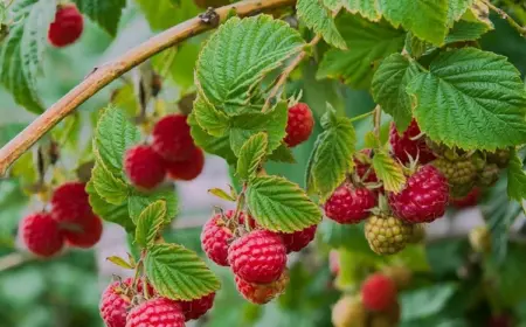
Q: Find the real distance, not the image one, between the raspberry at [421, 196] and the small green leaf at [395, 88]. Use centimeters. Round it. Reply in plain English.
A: Measured in 3D, the distance from the raspberry at [421, 196] to the small green leaf at [395, 88] is 4 centimeters.
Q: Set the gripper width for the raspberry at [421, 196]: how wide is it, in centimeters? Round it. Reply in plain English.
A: Side to side, the width of the raspberry at [421, 196] is about 2 centimeters.
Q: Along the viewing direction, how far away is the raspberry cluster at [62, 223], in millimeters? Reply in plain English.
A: From where the picture was taken, the raspberry cluster at [62, 223] is about 723 millimeters away.
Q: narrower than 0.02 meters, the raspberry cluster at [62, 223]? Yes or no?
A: No.
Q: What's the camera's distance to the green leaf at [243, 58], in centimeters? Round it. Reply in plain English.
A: The depth of the green leaf at [243, 58] is 57 centimeters.
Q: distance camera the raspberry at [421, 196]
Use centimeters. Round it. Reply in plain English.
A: In camera coordinates, the raspberry at [421, 196] has a depth of 59 centimeters.
